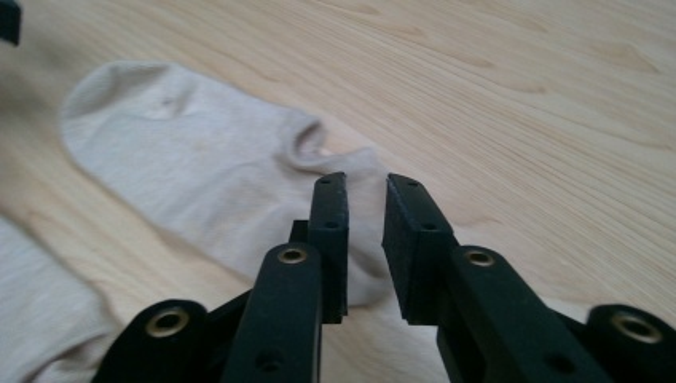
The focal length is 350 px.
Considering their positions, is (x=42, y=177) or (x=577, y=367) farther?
(x=42, y=177)

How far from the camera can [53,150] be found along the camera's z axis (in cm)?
16.6

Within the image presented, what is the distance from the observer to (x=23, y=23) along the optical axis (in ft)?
0.725

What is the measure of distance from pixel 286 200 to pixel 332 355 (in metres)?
0.062

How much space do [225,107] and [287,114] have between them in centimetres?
3.3

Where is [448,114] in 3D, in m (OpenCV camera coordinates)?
(0.059, -0.041, 0.183)

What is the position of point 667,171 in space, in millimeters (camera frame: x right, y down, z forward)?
(159, -9, 166)

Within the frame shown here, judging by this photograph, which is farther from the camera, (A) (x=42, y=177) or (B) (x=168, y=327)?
(A) (x=42, y=177)

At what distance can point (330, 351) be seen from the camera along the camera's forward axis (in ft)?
0.391

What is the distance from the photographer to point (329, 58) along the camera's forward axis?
0.206 meters

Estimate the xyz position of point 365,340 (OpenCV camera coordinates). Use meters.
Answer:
(0.010, 0.052, 0.121)

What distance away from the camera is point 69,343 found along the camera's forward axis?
11.3cm

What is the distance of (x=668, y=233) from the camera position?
14.8 cm

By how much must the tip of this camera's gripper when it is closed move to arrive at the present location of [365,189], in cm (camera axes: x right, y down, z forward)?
(0.4, -0.7, 4.1)

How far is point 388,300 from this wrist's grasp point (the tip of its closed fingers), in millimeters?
39

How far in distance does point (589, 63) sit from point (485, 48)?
63 mm

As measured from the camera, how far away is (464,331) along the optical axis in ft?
0.207

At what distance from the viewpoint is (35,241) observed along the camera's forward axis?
0.457 feet

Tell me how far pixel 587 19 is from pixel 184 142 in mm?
271

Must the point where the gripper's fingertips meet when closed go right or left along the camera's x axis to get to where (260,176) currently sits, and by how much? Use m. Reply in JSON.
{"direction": "left", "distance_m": 0.043}

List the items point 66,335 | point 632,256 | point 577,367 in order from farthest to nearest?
point 632,256 > point 66,335 > point 577,367

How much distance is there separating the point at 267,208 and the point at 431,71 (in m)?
0.129

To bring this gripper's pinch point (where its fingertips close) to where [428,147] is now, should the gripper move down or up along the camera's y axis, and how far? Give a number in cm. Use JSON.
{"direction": "up", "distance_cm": 2.8}

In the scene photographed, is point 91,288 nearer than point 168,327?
No

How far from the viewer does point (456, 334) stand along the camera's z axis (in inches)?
2.60

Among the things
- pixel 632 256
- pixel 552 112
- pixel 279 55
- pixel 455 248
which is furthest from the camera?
pixel 279 55

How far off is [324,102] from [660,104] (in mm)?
187
